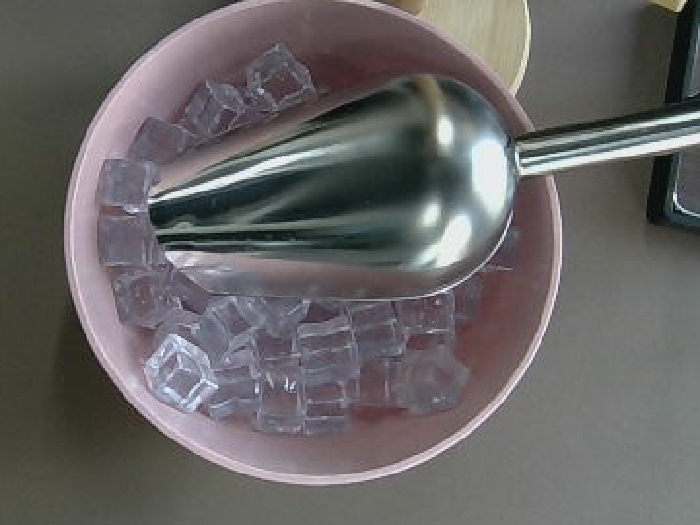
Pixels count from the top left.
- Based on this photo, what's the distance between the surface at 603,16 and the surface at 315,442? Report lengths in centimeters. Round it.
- Approximately 28 cm.
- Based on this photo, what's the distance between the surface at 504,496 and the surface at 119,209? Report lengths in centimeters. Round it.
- Approximately 24 cm.
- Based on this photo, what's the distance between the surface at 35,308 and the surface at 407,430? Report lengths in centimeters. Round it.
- Approximately 19 cm.
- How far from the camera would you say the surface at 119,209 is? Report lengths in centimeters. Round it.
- Approximately 37 cm.
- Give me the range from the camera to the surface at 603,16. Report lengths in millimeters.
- Roughly 497 mm from the viewpoint.
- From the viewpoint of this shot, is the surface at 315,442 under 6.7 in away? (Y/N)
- N
